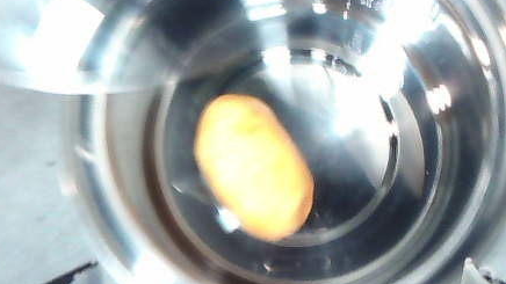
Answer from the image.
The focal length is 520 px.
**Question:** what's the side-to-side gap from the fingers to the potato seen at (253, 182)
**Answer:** Left by 2.1 centimetres

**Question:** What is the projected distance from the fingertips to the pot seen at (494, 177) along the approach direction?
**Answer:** 13.2 centimetres

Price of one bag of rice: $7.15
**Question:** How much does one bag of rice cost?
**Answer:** $7.15

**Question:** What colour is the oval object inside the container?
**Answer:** Orange-yellow

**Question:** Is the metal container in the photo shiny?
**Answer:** Yes, it is

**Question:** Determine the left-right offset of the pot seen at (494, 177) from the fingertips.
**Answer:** Right by 10.3 centimetres

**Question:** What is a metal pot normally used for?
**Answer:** It is normally used for cooking food.

